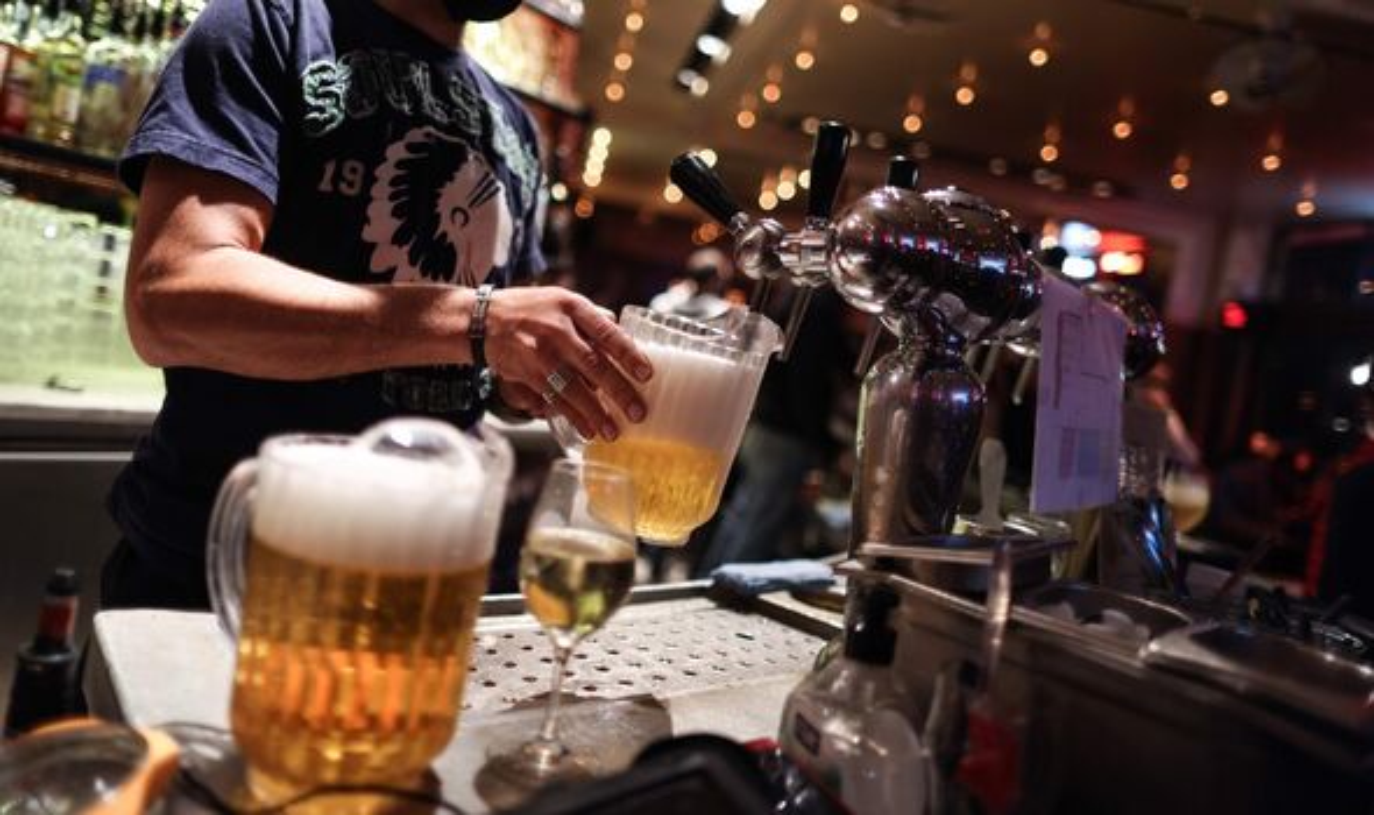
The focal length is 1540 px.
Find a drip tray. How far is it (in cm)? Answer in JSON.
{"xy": [636, 653], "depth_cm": 146.3}
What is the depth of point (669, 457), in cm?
137.6
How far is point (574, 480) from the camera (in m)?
1.180
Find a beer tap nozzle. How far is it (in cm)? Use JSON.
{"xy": [816, 224], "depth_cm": 144.0}
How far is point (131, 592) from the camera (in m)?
1.669
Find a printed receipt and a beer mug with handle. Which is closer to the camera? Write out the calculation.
Printed receipt: at (1077, 401), depth ≈ 144.4 cm
Beer mug with handle: at (352, 597), depth ≈ 100.8 cm
Depths: 100.8 < 144.4
Closer: beer mug with handle
